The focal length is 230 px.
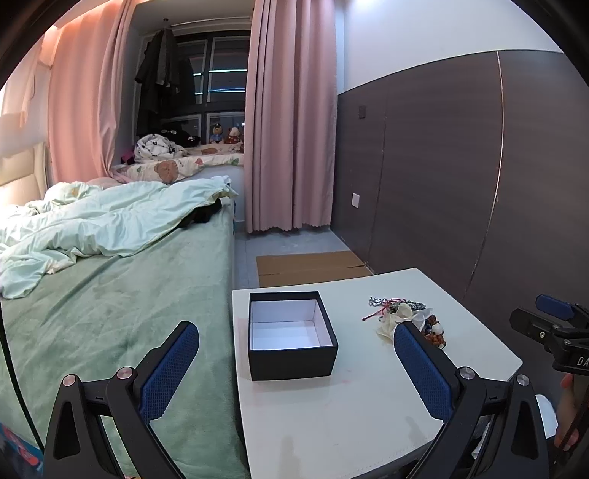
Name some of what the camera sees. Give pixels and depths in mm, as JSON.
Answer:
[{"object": "small white table", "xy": [362, 409], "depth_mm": 216}, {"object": "green cover", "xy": [103, 313], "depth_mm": 321}]

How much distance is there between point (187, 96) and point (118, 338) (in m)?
2.782

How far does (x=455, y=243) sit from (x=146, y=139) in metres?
2.315

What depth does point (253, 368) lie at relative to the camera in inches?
9.60

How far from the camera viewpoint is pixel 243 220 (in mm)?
1854

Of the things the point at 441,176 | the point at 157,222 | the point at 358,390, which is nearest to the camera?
the point at 358,390

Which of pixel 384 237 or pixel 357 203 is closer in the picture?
pixel 384 237

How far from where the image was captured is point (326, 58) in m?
1.423

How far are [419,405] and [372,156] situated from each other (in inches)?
53.58

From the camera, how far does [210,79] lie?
214.2 cm

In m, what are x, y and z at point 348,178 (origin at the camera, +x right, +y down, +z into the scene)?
(0.397, -0.455, 1.653)

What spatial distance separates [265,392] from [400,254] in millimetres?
1057

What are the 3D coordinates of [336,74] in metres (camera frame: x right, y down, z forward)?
(0.333, -1.339, 1.534)

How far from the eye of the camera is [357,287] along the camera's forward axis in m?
0.465

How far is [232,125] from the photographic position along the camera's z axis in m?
2.439

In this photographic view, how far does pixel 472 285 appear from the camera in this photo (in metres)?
0.663

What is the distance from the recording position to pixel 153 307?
0.366 meters

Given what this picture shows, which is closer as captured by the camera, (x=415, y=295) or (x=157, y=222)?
(x=415, y=295)
